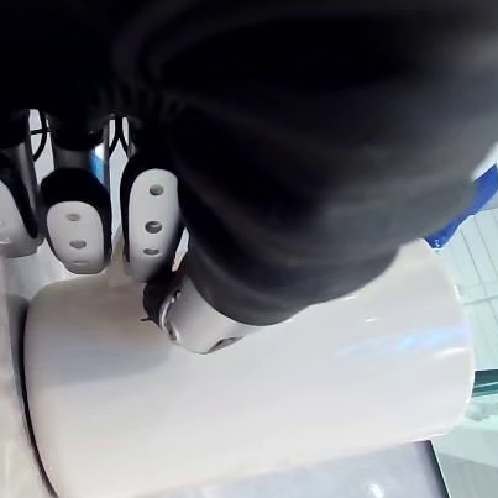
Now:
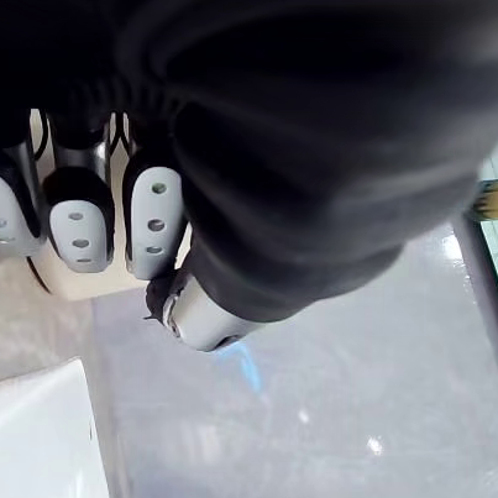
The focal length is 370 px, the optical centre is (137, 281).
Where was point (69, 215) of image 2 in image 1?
moved
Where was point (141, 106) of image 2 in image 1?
on the gripper
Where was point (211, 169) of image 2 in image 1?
on the gripper
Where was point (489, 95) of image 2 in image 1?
on the gripper
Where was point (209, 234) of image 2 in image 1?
on the gripper
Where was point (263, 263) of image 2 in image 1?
on the gripper
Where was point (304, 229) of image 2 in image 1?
on the gripper
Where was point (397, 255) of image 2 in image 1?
on the gripper
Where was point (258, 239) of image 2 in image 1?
on the gripper
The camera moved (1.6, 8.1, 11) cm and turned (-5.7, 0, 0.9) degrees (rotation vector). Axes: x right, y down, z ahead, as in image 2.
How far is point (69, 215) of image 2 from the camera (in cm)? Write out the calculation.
In image 1: it moved, so can't triangulate
Depth ≈ 9.7 cm
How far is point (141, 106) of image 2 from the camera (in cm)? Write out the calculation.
In image 1: it moves with the camera, so can't triangulate
Depth ≈ 7.0 cm
